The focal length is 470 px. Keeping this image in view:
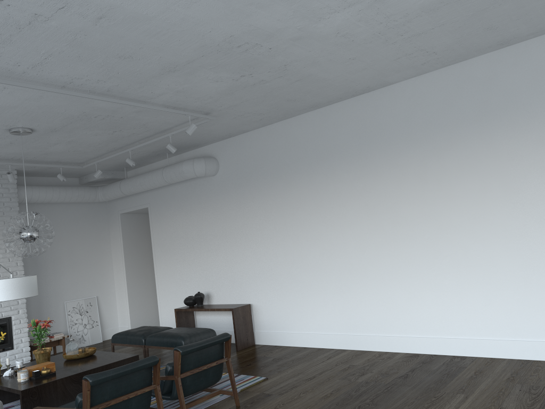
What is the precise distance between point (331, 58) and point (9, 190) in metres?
5.93

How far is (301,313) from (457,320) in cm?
216

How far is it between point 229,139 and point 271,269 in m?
2.15

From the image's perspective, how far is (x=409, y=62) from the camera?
5.02 metres

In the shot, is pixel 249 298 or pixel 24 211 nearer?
pixel 249 298

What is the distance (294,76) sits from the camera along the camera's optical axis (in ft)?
16.5

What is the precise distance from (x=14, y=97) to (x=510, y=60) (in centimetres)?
504

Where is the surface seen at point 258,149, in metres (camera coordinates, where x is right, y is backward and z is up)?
(-0.20, -7.10, 0.83)

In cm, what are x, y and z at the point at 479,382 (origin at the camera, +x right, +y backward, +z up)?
(191, -435, -164)

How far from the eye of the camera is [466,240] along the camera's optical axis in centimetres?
520

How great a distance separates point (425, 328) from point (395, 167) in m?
1.94

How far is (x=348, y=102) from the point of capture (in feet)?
20.1

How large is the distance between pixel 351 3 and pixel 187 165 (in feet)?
14.7

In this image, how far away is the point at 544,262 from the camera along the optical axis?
15.5 feet

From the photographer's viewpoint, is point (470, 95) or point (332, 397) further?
point (470, 95)

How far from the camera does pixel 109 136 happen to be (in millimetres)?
6533

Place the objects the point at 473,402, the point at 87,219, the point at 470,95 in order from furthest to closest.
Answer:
1. the point at 87,219
2. the point at 470,95
3. the point at 473,402

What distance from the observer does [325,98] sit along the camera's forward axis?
19.6 ft

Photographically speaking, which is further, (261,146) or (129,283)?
(129,283)

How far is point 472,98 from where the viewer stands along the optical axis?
514 centimetres

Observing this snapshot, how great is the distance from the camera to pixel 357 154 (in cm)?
605

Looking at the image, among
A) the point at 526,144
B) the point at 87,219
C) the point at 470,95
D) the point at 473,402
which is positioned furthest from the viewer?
the point at 87,219

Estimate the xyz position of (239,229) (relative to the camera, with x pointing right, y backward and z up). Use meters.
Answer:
(-0.51, -7.37, -0.39)
